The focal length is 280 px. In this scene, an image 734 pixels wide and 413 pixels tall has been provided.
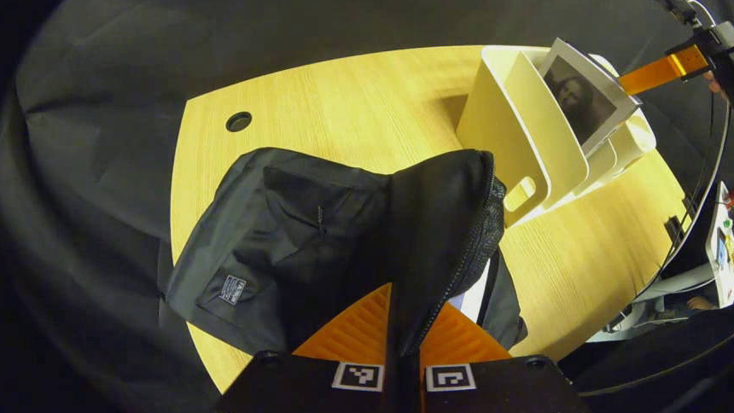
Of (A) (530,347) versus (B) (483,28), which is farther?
(B) (483,28)

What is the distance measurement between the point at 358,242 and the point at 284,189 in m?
0.132

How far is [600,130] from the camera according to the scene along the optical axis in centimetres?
27.0

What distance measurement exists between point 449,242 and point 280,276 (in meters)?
0.263

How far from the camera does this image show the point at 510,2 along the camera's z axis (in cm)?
41.2

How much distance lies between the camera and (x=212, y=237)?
1.060 ft

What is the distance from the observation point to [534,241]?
1.249 ft

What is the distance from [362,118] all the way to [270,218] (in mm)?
273

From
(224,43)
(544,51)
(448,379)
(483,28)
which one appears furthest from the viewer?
(483,28)

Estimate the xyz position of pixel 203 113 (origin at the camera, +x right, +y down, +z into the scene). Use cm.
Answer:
(-38.3, -22.8, 51.4)

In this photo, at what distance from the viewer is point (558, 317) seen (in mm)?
327

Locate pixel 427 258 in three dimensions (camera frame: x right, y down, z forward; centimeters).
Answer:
(2.7, 2.7, 12.0)

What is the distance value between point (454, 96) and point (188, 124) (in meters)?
0.600

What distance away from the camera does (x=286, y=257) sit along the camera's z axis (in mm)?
334

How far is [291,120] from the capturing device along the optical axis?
49.1 cm

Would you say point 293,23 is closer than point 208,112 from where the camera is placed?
Yes

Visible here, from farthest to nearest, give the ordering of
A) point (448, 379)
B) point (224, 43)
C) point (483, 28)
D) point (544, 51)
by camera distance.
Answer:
point (483, 28), point (224, 43), point (544, 51), point (448, 379)

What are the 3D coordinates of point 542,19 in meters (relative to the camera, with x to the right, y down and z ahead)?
(0.472, -0.585, 0.463)

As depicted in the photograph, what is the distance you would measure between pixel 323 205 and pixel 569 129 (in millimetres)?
359

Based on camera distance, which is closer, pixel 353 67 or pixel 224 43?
pixel 224 43

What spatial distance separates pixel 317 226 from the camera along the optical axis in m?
0.348

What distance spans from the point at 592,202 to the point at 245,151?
67.8 cm

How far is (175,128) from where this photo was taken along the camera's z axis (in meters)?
0.506
